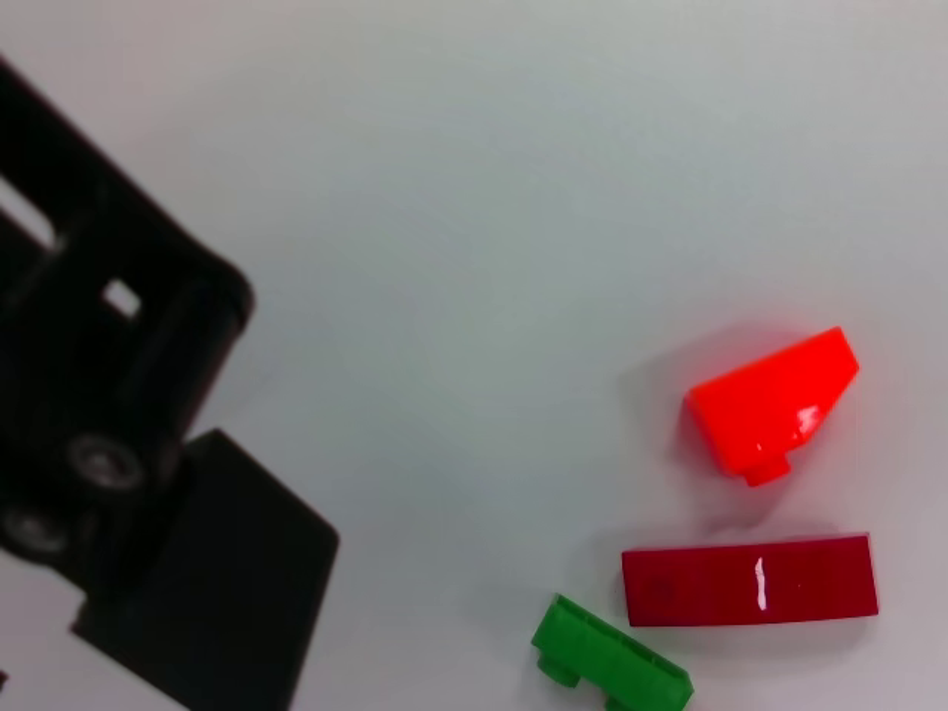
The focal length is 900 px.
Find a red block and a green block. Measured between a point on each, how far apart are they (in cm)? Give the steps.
Red block: pixel (797, 581), depth ≈ 17.5 cm
Green block: pixel (578, 645), depth ≈ 17.9 cm
Difference across the image ≈ 4.4 cm
Depth difference = 17.9 − 17.5 = 0.4 cm
Total distance = √(difference across the image² + depth difference²) = √(4.4² + 0.4²) = 4.4 cm
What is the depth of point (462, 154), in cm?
20.9
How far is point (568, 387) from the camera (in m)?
0.20
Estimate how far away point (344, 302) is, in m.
0.21
